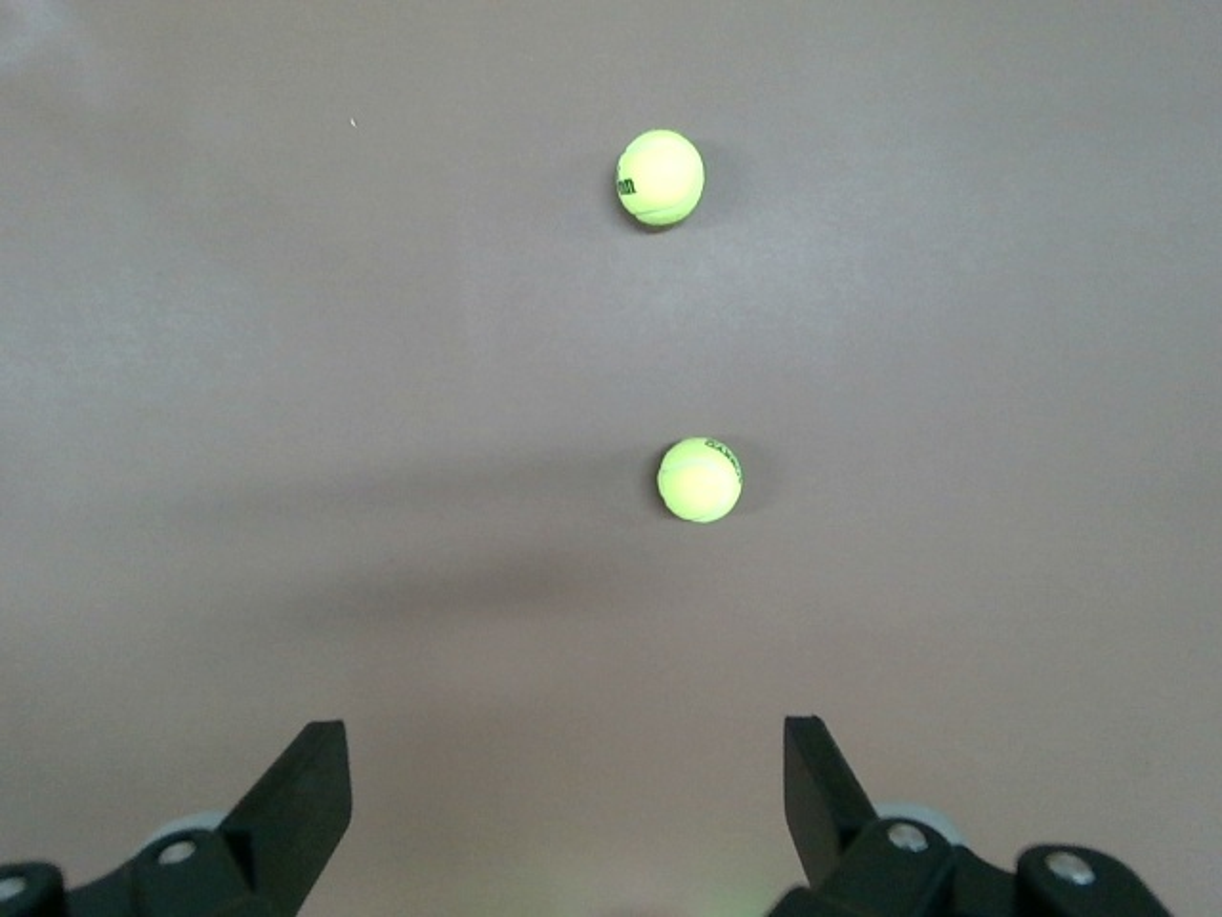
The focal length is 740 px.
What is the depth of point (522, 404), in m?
0.628
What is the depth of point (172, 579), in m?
0.661
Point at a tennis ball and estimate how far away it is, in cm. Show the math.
Pixel: (659, 176)
Edge pixels: (660, 130), (660, 224)
Size in pixels = 224 - 130 = 94 px
Actual size ≈ 6.6 cm
Distance from the camera = focal length * actual size / size in pixels = 740 * 6.6 / 94 = 52.0 cm
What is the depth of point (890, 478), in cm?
62.9
